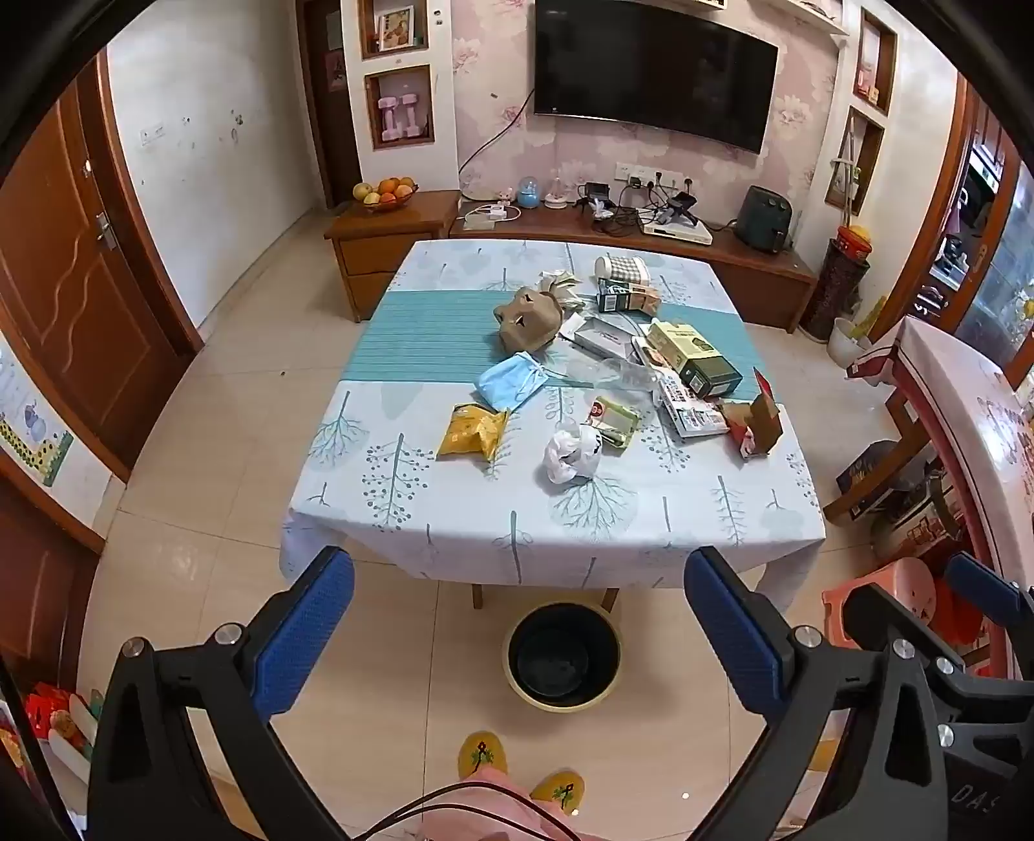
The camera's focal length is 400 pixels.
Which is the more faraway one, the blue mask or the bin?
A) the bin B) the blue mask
A
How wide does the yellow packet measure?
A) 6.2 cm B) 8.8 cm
A
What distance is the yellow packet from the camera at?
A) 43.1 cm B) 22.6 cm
A
